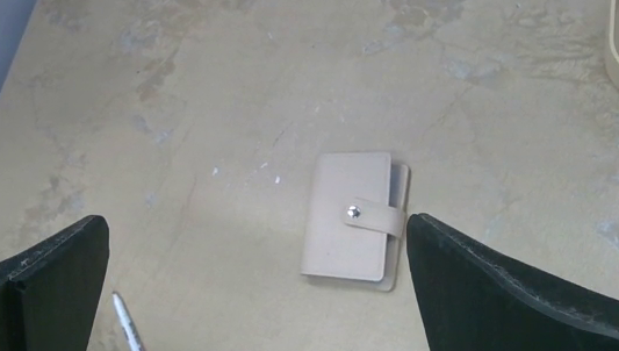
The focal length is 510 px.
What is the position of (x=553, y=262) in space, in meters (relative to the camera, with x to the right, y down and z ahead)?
(0.171, 0.061, 0.372)

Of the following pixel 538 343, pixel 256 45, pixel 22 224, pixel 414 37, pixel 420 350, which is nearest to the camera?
pixel 538 343

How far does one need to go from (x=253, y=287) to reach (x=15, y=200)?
0.368m

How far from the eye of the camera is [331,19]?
497 mm

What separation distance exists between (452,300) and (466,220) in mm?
295

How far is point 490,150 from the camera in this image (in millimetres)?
408

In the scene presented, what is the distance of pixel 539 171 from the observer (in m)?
0.391

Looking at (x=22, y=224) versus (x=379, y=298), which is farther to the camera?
(x=22, y=224)

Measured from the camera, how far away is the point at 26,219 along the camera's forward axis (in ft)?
1.948

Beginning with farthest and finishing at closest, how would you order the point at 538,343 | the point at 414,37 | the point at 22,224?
the point at 22,224, the point at 414,37, the point at 538,343

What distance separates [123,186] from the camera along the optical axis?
54.5cm

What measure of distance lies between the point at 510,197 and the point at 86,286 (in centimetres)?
33.9

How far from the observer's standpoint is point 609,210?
36.8cm

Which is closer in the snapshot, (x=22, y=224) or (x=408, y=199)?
(x=408, y=199)

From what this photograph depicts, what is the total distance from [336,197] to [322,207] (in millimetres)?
15

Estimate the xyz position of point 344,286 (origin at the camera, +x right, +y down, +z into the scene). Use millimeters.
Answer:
(28, 92, 423)

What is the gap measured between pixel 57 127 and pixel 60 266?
0.578m

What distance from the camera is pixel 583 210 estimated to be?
0.373 metres

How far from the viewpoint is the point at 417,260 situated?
14.4cm

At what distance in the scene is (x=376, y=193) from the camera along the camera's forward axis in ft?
1.373

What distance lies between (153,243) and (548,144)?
1.213ft

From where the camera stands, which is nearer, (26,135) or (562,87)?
(562,87)

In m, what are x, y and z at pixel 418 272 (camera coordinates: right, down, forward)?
(0.030, 0.027, 0.144)
